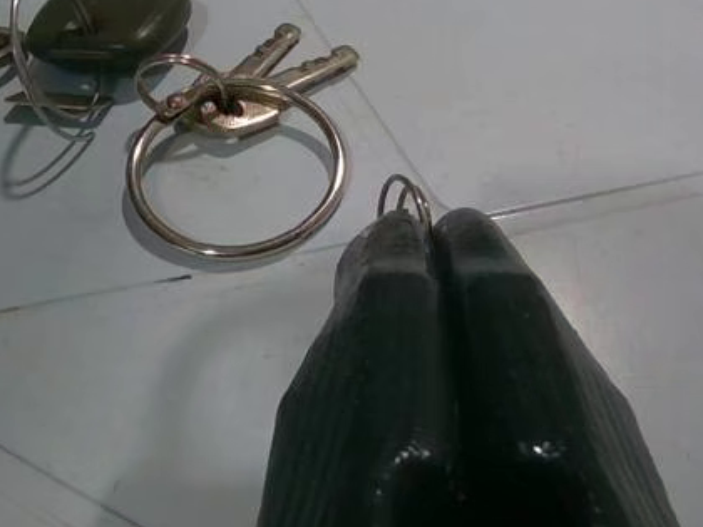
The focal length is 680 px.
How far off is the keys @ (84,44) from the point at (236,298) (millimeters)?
66
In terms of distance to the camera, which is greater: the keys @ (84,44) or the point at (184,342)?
keys @ (84,44)
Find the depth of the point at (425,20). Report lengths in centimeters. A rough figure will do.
16
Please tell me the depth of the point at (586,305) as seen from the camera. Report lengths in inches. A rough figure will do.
4
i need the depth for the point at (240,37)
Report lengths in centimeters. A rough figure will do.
15
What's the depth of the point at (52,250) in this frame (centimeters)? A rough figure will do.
12
